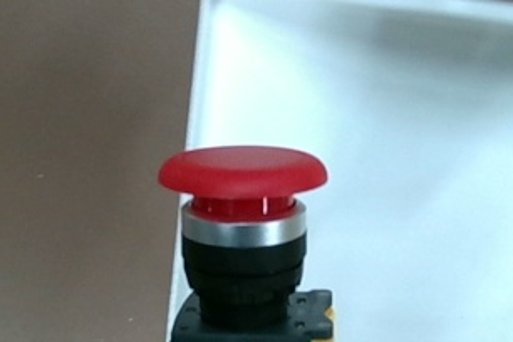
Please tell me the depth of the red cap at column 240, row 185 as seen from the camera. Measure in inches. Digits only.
5.6

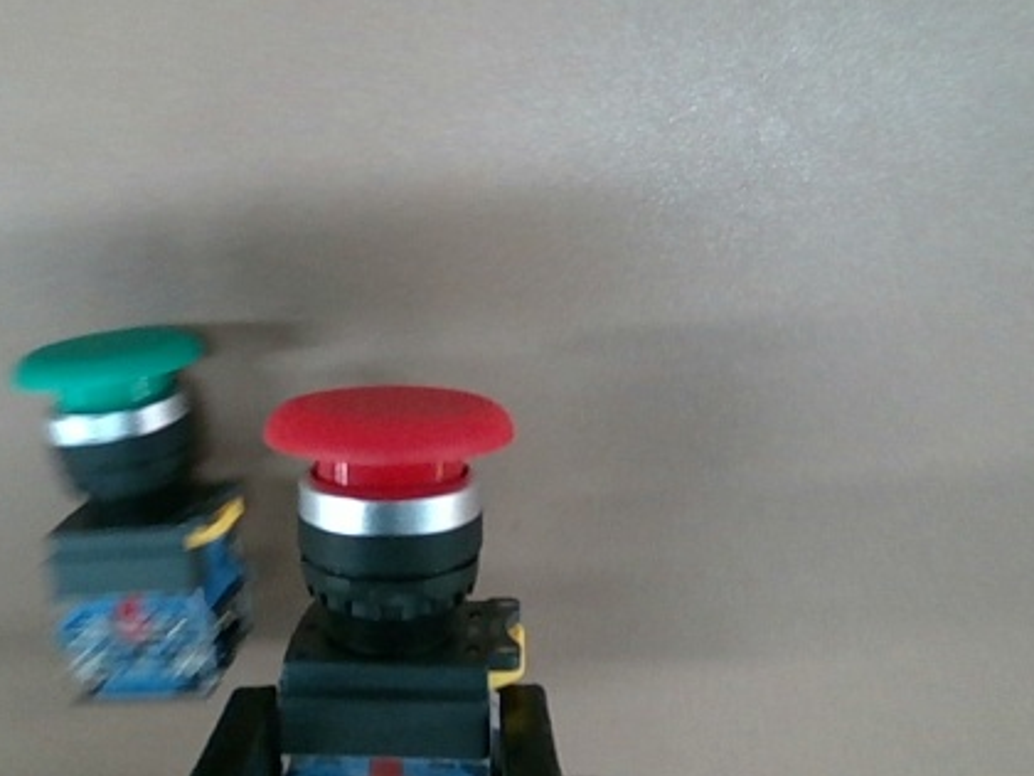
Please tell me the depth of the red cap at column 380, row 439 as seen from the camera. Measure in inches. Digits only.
5.6

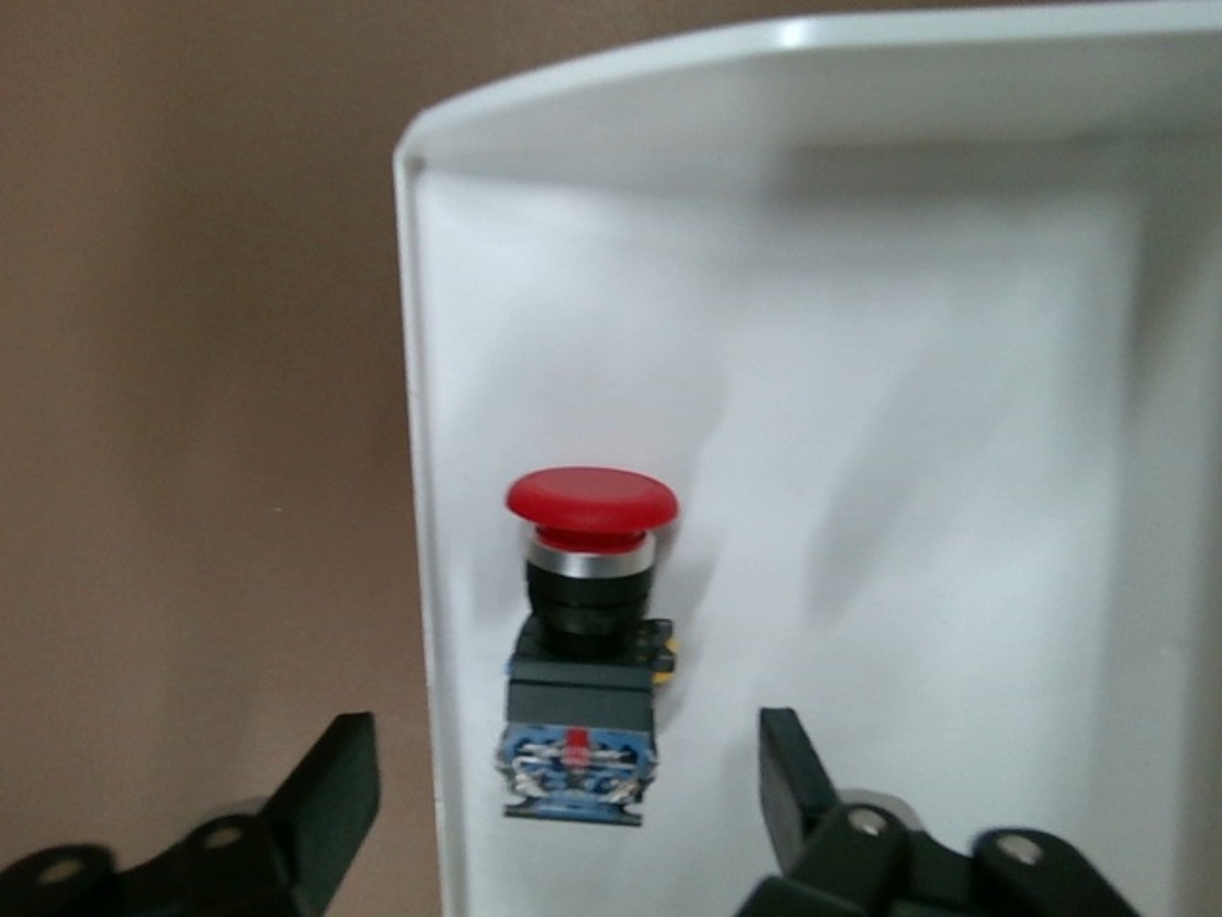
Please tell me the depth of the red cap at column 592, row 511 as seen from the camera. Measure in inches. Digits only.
6.3

